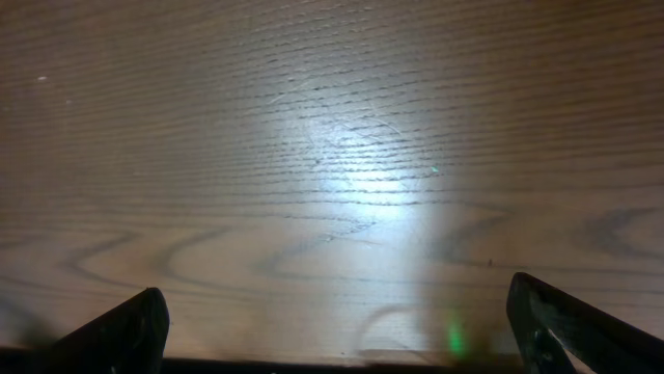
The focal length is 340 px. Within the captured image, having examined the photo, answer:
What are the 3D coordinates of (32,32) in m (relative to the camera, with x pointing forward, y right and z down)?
(0.186, -0.165, -0.085)

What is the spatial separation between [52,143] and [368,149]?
0.217 metres

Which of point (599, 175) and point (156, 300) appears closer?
point (156, 300)

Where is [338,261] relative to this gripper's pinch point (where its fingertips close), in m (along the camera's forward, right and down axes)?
(0.163, 0.008, 0.023)

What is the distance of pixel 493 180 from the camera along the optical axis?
19.9cm

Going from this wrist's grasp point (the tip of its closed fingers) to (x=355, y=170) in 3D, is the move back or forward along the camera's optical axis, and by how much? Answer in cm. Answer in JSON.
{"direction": "forward", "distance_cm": 11.4}

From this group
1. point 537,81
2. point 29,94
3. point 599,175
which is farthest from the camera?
point 29,94

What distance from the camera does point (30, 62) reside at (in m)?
0.197

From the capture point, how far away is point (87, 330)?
0.227 feet

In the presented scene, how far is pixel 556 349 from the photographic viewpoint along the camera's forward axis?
69mm

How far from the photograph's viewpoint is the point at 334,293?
28.2cm

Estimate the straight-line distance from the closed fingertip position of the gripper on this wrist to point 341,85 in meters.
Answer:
0.122

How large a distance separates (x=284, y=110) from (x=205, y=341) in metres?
0.291

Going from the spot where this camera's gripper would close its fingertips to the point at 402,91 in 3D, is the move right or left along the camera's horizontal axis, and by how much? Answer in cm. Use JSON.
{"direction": "right", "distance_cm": 3.9}

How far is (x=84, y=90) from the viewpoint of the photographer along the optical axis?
0.664 ft

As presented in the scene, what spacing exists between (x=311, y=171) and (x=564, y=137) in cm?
14.2

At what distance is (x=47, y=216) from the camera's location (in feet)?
0.908

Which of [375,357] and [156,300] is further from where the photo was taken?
[375,357]

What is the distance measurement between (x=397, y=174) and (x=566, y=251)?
12.8cm

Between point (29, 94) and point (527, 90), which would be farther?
point (29, 94)

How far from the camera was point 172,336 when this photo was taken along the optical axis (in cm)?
36.4

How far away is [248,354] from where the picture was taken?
366 mm

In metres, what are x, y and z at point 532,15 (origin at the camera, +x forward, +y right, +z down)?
(0.148, 0.091, -0.076)

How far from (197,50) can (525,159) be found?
0.190 metres

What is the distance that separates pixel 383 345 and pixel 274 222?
0.560ft

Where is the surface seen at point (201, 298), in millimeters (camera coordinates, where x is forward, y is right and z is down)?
(314, -119, 106)

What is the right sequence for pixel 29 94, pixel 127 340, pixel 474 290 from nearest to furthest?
pixel 127 340, pixel 29 94, pixel 474 290
